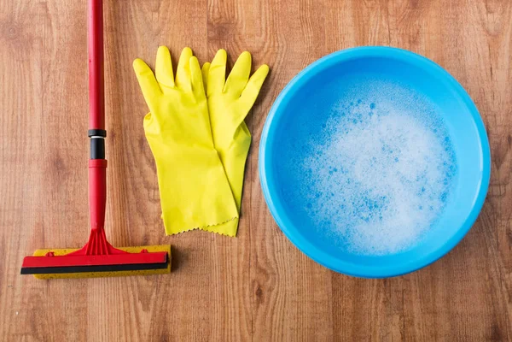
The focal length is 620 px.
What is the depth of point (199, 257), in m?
1.10
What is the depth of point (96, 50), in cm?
103.9
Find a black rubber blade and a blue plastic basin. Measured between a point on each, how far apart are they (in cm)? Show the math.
Black rubber blade: at (93, 268), depth ≈ 102.3 cm
Blue plastic basin: at (322, 103), depth ≈ 107.2 cm
Difference across the image ≈ 47.1 cm
Depth difference = 107.2 - 102.3 = 4.9 cm
Distance = √(difference across the image² + depth difference²) = √(47.1² + 4.9²) = 47.4 cm
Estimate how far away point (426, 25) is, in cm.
113.3
